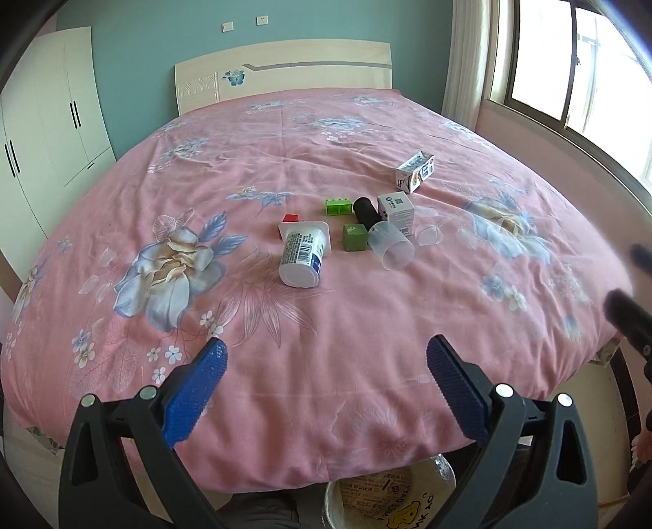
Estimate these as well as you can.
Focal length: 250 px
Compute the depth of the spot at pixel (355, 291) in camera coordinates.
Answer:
Looks like 29.5 centimeters.
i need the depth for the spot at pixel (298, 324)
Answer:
Maybe 26.4 centimeters.
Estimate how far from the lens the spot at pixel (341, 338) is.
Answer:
Somewhere near 25.1 centimeters.
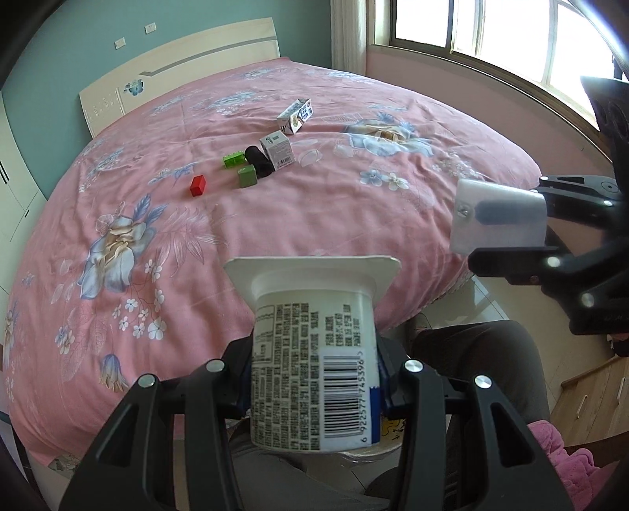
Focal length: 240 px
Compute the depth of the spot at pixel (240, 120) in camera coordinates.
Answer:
Looks like 59.2 centimeters.
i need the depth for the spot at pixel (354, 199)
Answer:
Maybe 33.9 centimeters.
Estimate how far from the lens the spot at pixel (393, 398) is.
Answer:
Somewhere near 6.6 centimeters.
